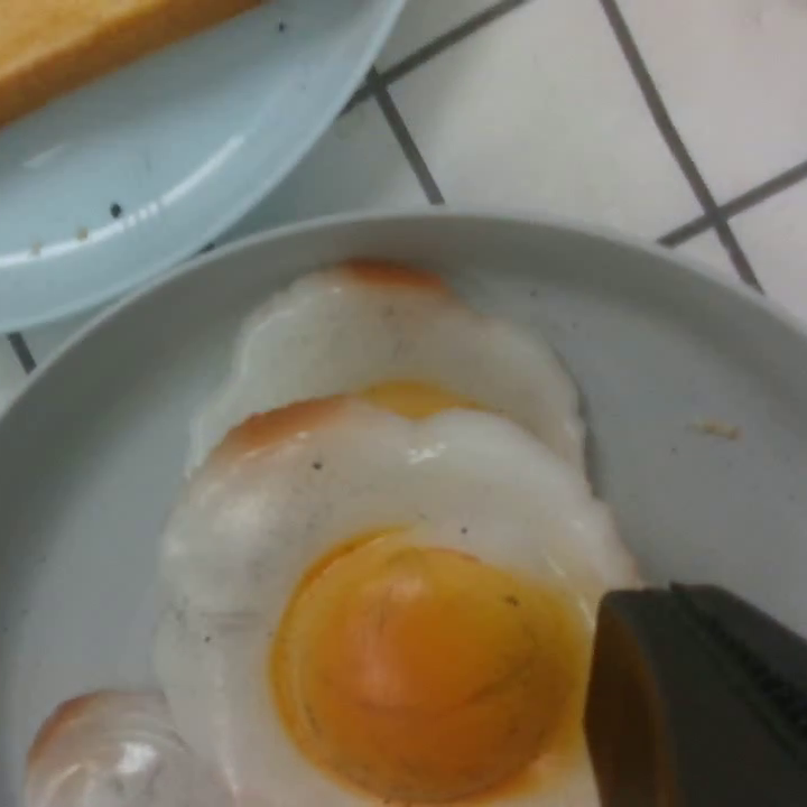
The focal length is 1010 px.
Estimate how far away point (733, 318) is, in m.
0.164
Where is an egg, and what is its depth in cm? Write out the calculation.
Position in the image: (364, 332)
Opposite edges: (232, 363), (563, 368)
Size in pixels = √((563 − 232)² + (368 − 363)²) = 331 px
Physical size ≈ 5.7 cm
Depth = focal length × physical size ÷ size in pixels = 1010 × 5.7 ÷ 331 = 17.4 cm
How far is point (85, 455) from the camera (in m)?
0.186
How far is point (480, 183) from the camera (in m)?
0.182
